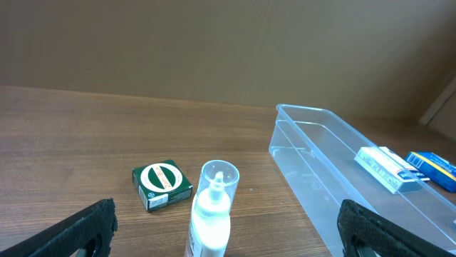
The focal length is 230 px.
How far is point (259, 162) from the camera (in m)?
0.445
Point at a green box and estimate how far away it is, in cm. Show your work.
Location: (162, 184)
Edges: (138, 191), (184, 175)
Span in the image = sqrt((184 - 138)**2 + (191 - 175)**2) = 49 px
Real span ~ 6.5 cm
Distance from the camera = focal length * real span / span in the image = 230 * 6.5 / 49 = 30.5 cm
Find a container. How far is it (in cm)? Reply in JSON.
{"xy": [301, 136], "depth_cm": 36.8}
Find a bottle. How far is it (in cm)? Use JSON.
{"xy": [219, 178], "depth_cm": 17.6}
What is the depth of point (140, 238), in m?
0.265
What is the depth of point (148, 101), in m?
0.571
